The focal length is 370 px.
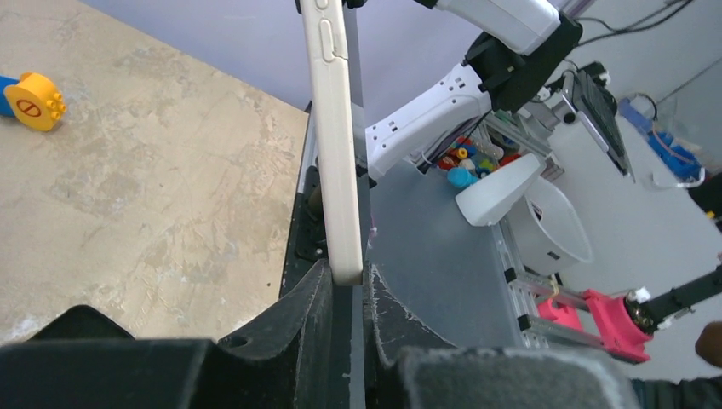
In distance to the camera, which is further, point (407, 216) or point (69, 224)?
point (407, 216)

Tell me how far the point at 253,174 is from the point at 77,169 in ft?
0.764

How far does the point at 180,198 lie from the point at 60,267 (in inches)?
6.25

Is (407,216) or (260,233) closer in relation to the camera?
(260,233)

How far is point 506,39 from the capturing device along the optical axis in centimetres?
40.2

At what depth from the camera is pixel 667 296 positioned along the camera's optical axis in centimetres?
82.2

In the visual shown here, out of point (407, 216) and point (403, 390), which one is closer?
point (403, 390)

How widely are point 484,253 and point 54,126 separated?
2.611 feet

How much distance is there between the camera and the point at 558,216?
1239mm

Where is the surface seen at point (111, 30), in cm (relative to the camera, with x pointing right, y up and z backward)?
(-43.6, 30.3, -61.8)

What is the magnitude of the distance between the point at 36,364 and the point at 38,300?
17.65 inches

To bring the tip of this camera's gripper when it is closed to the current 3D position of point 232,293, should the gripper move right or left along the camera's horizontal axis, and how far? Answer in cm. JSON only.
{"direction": "left", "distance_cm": 16.5}

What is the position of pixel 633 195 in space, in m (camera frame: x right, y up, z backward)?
(1.678, 0.076, -2.273)

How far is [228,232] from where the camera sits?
1.703 feet

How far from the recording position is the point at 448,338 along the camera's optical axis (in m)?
0.620

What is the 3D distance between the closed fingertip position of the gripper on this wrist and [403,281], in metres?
0.511

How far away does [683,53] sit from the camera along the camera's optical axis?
93.38 inches

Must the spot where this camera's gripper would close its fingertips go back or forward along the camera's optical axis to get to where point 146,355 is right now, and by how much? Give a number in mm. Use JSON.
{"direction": "back", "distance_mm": 116}

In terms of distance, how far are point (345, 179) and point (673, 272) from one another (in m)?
2.482

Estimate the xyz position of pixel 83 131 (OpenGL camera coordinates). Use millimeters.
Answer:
(-380, 102, -486)

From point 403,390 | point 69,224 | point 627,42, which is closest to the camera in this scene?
point 403,390

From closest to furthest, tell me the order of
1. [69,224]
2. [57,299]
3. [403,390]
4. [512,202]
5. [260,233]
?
1. [403,390]
2. [57,299]
3. [69,224]
4. [260,233]
5. [512,202]

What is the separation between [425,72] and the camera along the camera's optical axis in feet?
2.460

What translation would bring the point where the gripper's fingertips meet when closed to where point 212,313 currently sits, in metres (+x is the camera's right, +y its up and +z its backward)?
(-0.179, -0.105, -0.294)

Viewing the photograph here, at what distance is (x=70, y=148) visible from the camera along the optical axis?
46.3cm

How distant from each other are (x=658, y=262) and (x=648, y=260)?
0.167 feet

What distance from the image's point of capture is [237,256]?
0.503m
